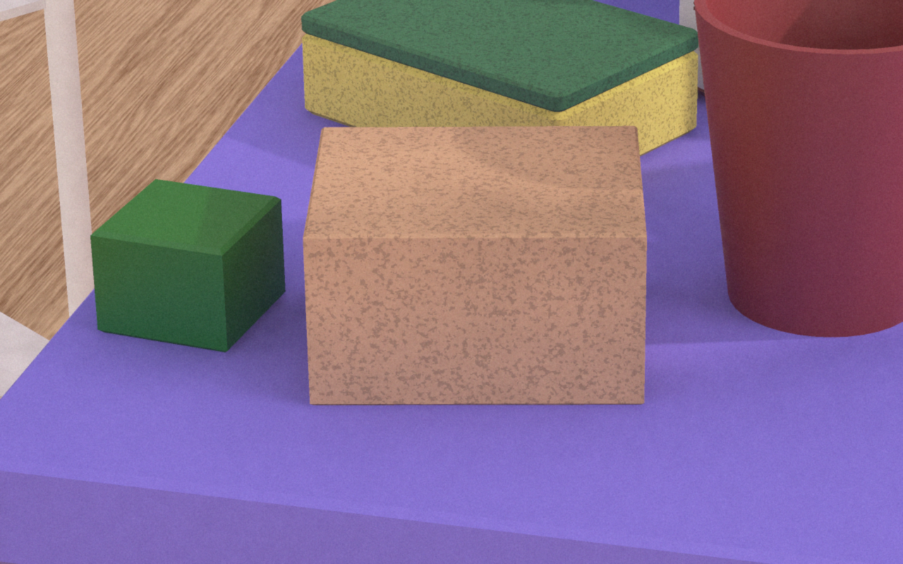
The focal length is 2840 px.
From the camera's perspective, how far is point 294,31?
2.63 metres

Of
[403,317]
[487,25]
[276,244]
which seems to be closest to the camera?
[403,317]

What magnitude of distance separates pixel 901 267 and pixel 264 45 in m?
1.90

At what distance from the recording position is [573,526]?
0.66 meters

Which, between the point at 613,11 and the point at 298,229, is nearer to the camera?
the point at 298,229

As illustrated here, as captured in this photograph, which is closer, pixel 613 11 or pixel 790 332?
pixel 790 332

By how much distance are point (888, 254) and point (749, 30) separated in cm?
7.3

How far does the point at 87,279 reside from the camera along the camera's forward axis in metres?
1.99

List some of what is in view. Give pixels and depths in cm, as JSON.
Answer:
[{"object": "sponge", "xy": [500, 65], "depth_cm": 82.7}, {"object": "block", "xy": [188, 264], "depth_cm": 72.8}]

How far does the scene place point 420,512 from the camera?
66.3cm

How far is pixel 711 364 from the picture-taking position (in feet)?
2.38

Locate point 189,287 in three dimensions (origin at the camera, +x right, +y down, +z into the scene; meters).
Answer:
(-0.067, 0.001, 0.731)

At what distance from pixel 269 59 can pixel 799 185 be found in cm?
187.8

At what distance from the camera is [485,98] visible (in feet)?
2.71

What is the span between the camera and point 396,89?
85.0 cm

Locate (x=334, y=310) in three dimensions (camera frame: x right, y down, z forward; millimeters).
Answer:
(-29, 7, 698)

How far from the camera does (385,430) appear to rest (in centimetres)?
69.8

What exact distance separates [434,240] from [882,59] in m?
0.12
